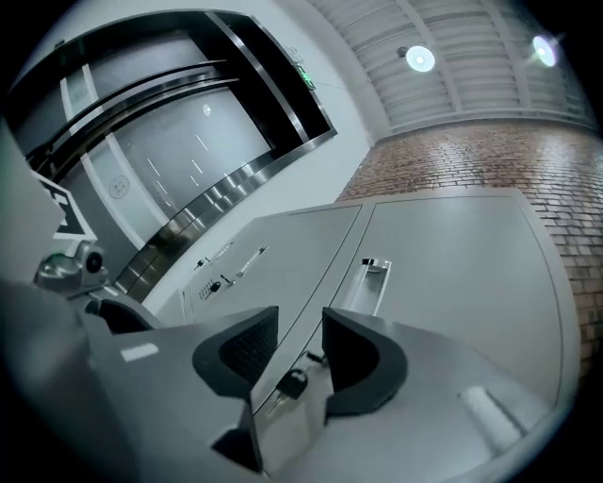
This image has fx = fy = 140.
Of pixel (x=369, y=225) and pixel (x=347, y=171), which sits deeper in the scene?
Pixel (x=347, y=171).
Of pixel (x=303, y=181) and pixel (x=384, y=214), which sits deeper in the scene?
Pixel (x=303, y=181).
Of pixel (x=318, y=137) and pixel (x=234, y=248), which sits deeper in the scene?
Pixel (x=318, y=137).
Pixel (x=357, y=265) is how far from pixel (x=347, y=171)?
1637 mm.
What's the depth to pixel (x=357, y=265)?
188 mm.
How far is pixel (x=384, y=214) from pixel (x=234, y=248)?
505 mm.
